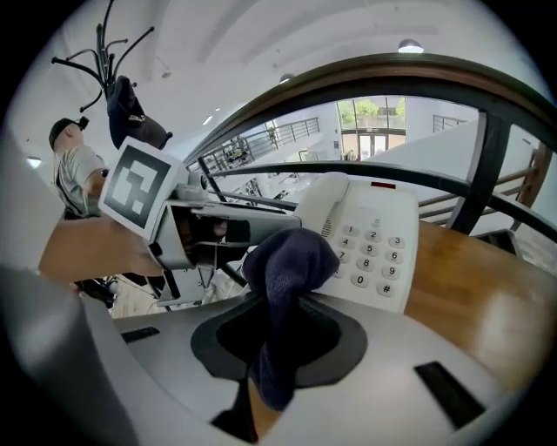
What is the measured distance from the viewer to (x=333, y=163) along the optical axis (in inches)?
12.59

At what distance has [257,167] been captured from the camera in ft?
1.790

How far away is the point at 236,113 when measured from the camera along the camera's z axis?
356 millimetres

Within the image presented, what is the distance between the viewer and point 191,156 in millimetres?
882

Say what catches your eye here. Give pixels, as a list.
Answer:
- dark blue terry cloth (283, 287)

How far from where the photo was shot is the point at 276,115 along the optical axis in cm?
29.5

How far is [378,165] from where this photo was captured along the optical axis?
0.819 ft

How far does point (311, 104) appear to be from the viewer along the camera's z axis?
22.7 cm
